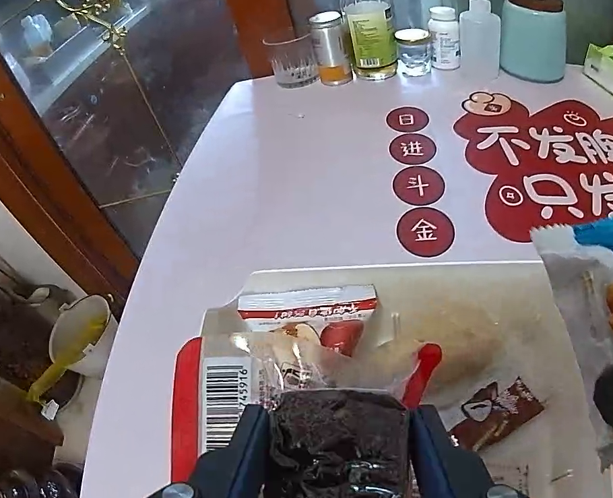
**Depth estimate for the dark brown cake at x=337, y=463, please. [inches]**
3.9 in

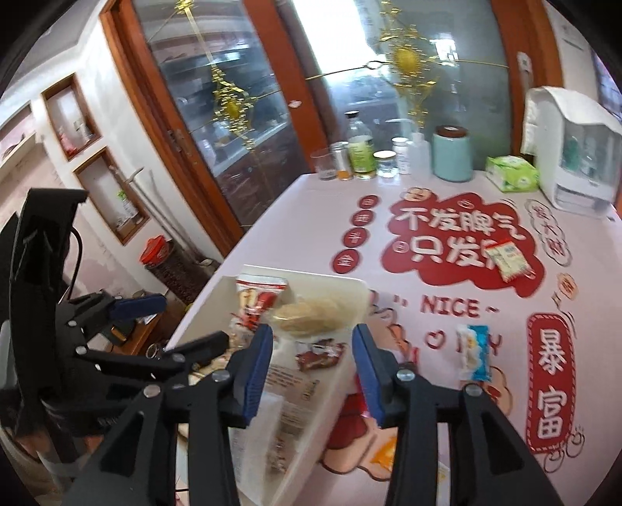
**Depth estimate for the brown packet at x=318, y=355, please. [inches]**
11.9 in

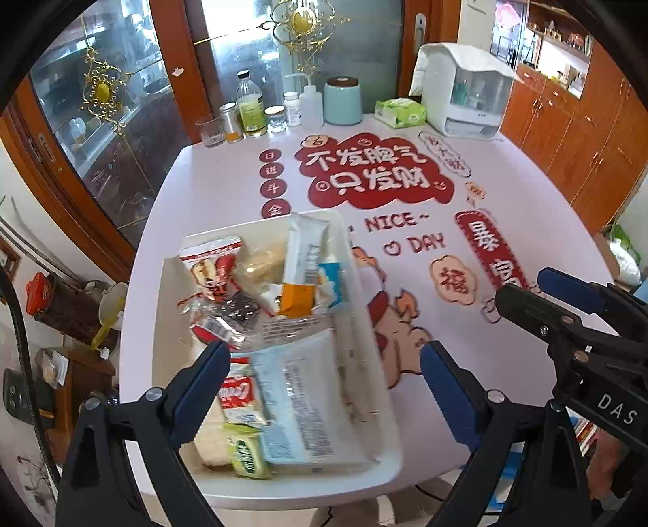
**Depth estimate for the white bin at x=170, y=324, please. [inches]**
10.7 in

